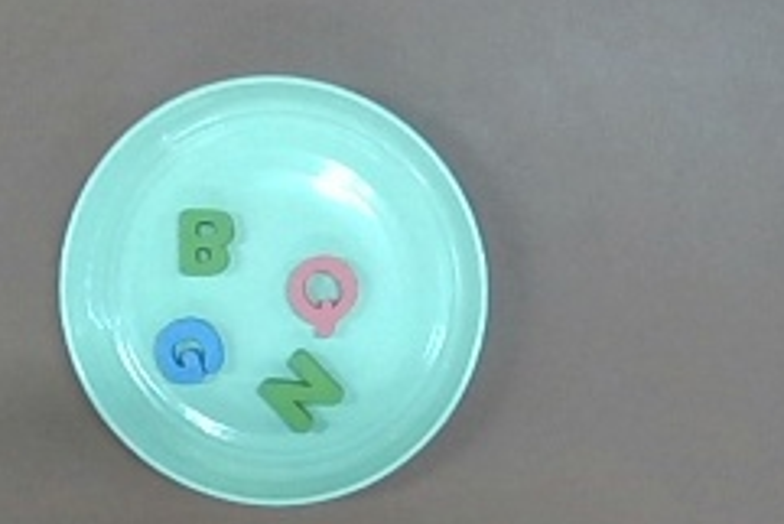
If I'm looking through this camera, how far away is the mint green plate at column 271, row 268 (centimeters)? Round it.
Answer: Along the camera's viewing axis, the mint green plate at column 271, row 268 is 60 centimeters out.
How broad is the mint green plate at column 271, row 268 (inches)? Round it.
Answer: Measured across, the mint green plate at column 271, row 268 comes to 8 inches.
